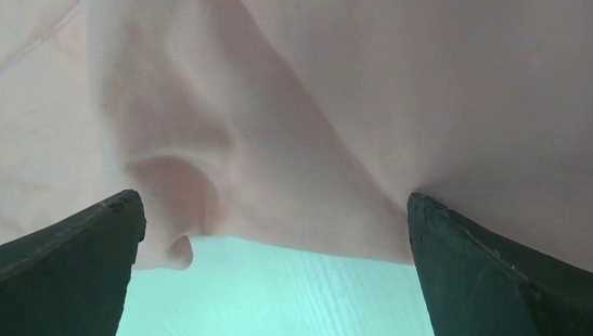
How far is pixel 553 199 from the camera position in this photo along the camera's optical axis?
0.421 ft

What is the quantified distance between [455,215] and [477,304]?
2.6 centimetres

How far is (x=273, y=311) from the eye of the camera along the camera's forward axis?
0.21m

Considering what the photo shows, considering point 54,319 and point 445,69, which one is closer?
point 54,319

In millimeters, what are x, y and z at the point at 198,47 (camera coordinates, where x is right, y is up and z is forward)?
(-31, 38, 145)

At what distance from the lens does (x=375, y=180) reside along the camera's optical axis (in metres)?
0.15

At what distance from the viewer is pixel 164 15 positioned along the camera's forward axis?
0.14 metres

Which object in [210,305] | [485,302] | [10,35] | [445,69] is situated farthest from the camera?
[210,305]

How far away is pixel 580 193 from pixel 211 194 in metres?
0.12

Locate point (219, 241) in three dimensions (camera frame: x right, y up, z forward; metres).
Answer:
(-0.032, -0.030, 0.196)

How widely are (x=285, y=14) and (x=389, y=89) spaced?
36 mm

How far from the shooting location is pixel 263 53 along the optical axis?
0.457ft

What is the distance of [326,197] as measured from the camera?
15.6 centimetres

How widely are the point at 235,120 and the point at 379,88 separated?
0.166ft

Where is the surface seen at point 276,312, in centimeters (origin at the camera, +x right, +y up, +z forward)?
(-0.8, -6.3, 20.7)

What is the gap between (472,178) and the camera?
0.439ft

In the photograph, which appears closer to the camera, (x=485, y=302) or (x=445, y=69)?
(x=485, y=302)

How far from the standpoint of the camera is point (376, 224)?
15.6cm

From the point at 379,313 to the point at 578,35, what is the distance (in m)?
0.12

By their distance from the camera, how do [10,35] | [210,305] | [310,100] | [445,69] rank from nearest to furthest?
[445,69]
[310,100]
[10,35]
[210,305]

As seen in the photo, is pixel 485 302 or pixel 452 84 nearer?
pixel 485 302

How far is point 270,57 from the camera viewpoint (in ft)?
0.46

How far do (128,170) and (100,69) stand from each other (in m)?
0.04
